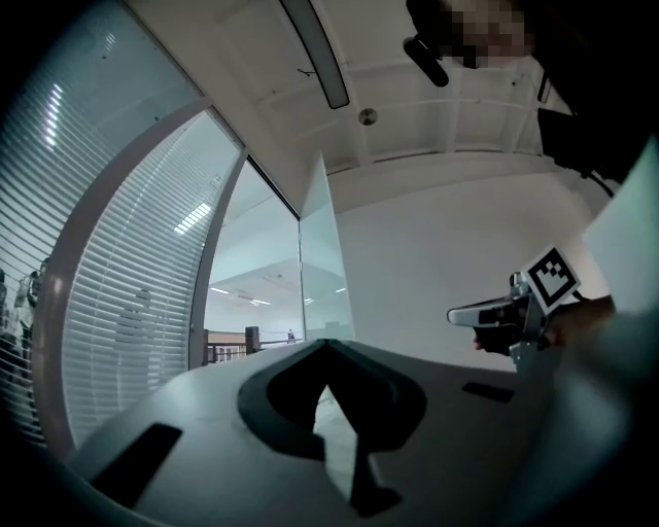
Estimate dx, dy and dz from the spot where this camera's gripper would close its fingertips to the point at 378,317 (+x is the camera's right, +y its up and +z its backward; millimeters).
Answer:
(451, -450, -1264)

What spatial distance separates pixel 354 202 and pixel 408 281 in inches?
52.53

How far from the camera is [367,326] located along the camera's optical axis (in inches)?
53.85

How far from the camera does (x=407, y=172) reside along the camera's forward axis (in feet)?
6.683

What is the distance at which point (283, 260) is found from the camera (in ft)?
7.282

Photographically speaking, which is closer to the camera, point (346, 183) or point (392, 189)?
point (392, 189)

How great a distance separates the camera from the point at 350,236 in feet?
5.807

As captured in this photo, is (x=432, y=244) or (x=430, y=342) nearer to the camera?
(x=430, y=342)

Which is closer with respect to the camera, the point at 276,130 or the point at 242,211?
the point at 276,130

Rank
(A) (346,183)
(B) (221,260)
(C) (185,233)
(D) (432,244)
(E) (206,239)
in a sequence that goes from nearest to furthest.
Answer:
(C) (185,233)
(E) (206,239)
(D) (432,244)
(A) (346,183)
(B) (221,260)

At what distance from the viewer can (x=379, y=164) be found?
226.4cm

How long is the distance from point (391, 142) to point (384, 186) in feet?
2.766

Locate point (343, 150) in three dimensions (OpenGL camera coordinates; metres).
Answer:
(0.228, 1.849, -2.197)

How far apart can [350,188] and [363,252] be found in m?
1.201

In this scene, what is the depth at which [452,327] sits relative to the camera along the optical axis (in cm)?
113.9

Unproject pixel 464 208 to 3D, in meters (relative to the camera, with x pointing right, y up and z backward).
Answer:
(1.594, 0.655, -1.427)

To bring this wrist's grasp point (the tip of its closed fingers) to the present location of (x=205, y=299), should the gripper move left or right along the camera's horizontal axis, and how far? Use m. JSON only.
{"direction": "left", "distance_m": 0.475}

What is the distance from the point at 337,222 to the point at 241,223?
217.0 centimetres

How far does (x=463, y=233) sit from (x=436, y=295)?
2.574ft

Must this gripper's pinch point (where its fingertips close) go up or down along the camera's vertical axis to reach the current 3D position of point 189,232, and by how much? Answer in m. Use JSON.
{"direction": "up", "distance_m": 0.178}

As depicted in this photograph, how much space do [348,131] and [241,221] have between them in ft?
8.506

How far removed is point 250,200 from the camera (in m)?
2.768

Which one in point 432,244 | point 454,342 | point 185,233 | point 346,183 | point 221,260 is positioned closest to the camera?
point 185,233

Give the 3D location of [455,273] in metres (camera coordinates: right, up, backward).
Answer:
(1.241, -0.092, -1.280)

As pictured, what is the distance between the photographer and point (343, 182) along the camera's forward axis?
234.4 cm

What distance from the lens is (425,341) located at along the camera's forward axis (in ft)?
3.878

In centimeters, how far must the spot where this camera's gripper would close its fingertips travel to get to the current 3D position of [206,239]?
70.3
